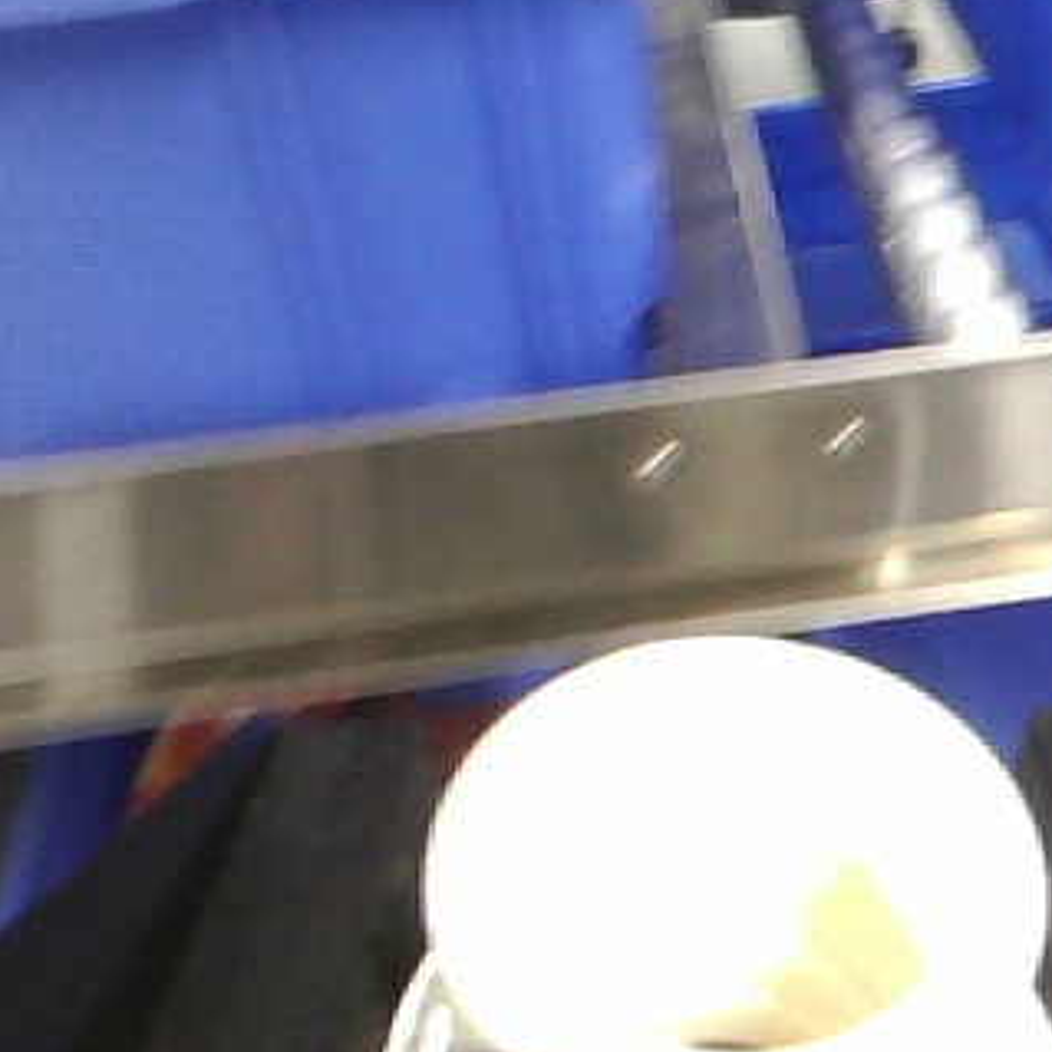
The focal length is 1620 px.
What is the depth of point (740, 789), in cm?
11.4
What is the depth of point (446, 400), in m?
0.486
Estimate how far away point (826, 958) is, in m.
0.115
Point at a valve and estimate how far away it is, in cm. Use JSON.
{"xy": [733, 875], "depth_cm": 11.3}
